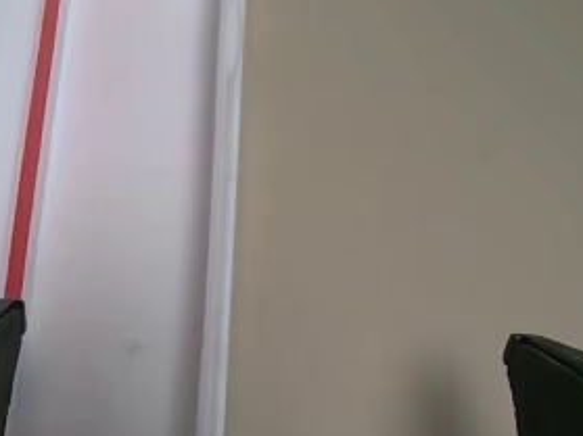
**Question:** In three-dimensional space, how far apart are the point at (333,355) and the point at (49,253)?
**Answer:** 0.056 metres

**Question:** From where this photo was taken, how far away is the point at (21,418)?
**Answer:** 0.137 metres

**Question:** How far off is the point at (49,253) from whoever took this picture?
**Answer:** 0.151 metres

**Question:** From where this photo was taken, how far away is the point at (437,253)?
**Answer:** 0.154 metres

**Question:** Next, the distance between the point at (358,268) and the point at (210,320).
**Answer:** 0.029 metres

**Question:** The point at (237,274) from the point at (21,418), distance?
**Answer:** 0.046 metres

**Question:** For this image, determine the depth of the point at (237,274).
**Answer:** 0.151 metres

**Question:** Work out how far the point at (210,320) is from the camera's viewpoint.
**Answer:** 0.146 metres

